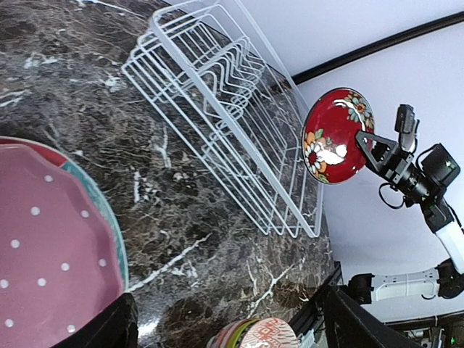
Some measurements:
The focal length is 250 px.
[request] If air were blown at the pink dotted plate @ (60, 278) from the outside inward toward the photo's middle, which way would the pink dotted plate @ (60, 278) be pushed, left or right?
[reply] right
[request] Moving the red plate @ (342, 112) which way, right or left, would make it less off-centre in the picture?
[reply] left
